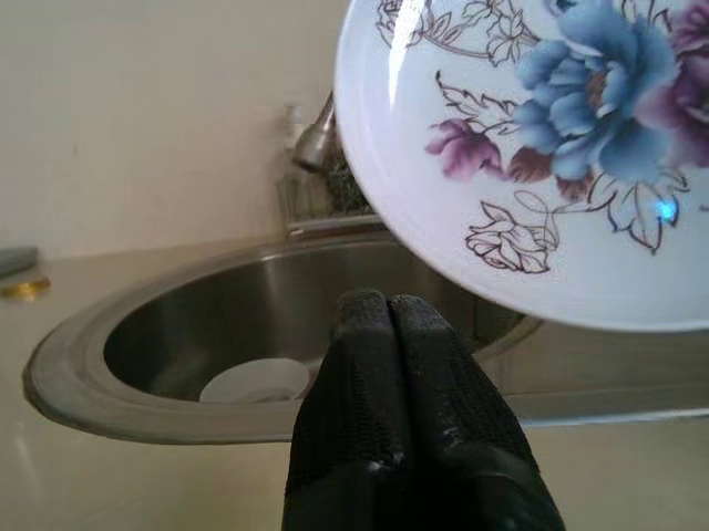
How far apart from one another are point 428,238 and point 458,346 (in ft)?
0.333

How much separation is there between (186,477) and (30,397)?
0.150 metres

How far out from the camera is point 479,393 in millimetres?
65

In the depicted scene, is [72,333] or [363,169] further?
[72,333]

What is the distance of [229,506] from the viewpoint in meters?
0.150

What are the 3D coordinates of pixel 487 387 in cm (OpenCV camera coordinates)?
(1.9, 1.8, 6.7)

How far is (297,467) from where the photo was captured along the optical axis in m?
0.064

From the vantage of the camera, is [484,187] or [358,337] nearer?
[358,337]

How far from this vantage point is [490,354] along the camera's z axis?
21.7 centimetres

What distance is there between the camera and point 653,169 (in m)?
0.162

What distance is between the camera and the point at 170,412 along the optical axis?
0.723 feet

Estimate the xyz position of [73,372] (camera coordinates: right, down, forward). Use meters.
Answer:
(-0.180, 0.068, 0.284)

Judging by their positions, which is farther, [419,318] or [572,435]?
[572,435]

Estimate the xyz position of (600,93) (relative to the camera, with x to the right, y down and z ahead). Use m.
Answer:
(0.093, -0.066, 0.171)

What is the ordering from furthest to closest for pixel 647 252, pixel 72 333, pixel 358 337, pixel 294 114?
pixel 294 114 → pixel 72 333 → pixel 647 252 → pixel 358 337

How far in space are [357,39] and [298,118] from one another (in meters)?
0.444

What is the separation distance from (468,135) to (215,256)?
0.476m

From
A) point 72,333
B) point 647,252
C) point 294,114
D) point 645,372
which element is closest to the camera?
point 647,252

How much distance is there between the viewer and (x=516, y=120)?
18.0cm

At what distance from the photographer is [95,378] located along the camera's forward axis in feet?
0.893

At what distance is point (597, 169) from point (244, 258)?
476 millimetres

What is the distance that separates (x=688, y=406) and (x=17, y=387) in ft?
1.139

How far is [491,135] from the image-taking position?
0.181 metres
